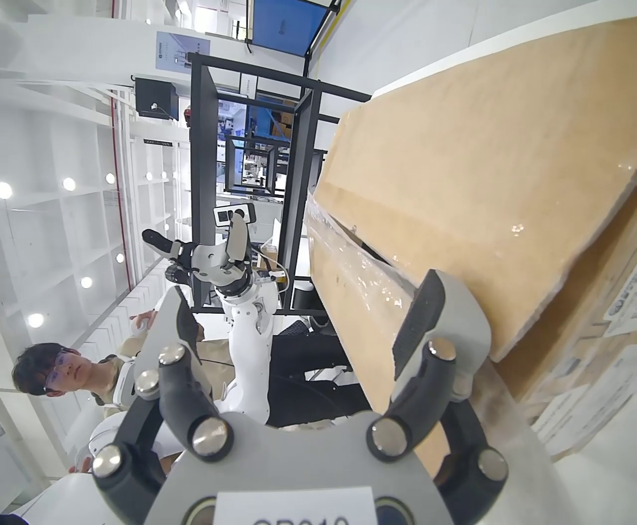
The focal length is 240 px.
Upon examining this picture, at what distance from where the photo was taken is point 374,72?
5.848 ft

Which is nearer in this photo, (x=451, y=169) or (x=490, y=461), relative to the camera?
(x=490, y=461)

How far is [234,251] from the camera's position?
0.307m

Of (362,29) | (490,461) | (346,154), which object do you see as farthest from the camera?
(362,29)

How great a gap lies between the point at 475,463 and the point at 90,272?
5.246 m

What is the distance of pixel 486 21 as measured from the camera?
2.947 feet

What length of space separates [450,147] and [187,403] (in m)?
0.159

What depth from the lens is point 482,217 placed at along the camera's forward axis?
0.100m

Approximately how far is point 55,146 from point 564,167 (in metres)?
4.954

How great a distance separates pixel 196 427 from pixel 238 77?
391.7 cm

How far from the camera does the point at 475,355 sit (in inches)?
3.03

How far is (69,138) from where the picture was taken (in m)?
3.224

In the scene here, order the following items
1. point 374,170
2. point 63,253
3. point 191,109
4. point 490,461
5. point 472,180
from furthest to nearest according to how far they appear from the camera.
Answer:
1. point 63,253
2. point 191,109
3. point 374,170
4. point 472,180
5. point 490,461

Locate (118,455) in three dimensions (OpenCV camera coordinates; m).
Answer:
(-0.051, 0.049, 0.061)

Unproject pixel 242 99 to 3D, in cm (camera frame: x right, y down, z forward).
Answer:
(-28.2, -66.7, 92.6)

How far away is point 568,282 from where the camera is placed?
80mm

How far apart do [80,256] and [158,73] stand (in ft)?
9.659

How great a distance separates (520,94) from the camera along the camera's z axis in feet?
0.295

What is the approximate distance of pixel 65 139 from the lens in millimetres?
3163

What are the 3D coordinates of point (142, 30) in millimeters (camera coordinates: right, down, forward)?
(-2039, -2862, 2575)

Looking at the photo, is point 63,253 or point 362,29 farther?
point 63,253

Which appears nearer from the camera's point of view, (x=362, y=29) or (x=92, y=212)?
(x=362, y=29)

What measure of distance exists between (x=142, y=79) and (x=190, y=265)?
3883 millimetres
